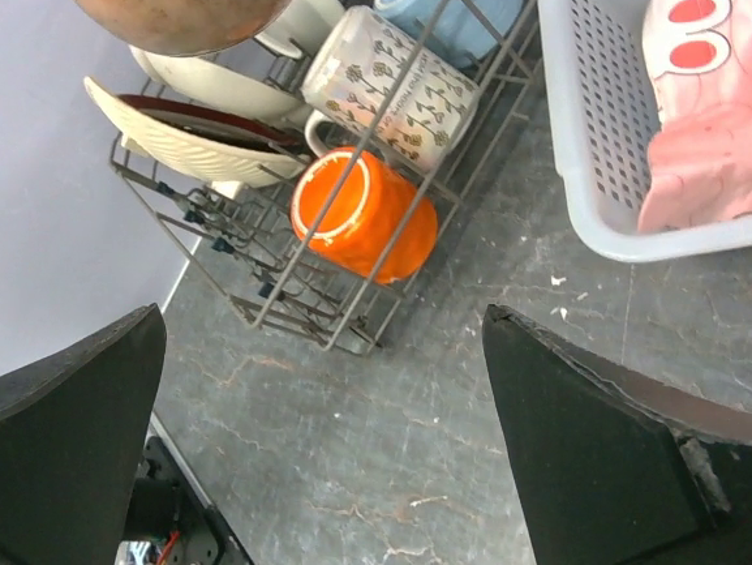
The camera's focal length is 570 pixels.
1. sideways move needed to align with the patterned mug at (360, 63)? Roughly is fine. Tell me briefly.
1 in right, approximately.
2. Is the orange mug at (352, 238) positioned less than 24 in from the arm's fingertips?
yes
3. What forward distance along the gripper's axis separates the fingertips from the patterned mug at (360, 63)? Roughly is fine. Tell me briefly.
Looks like 11 in.
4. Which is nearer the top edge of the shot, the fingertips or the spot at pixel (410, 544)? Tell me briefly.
The fingertips are closer to the top edge than the spot at pixel (410, 544).
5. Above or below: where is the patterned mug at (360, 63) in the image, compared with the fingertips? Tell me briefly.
In the image, the patterned mug at (360, 63) is above the fingertips.
